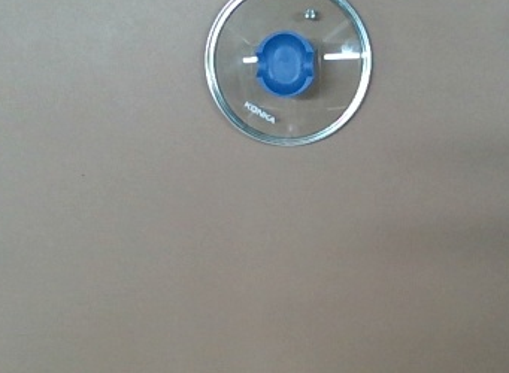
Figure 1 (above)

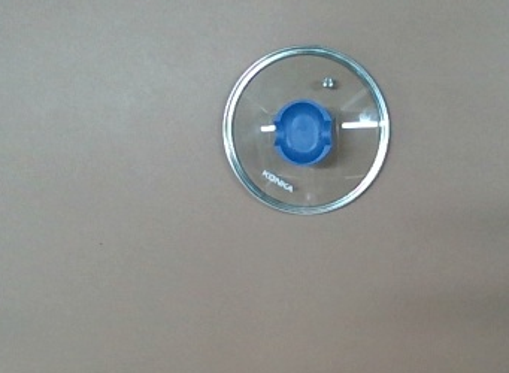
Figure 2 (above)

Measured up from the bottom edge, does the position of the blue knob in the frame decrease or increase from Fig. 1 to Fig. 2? decrease
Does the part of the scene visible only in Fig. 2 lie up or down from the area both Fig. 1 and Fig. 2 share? up
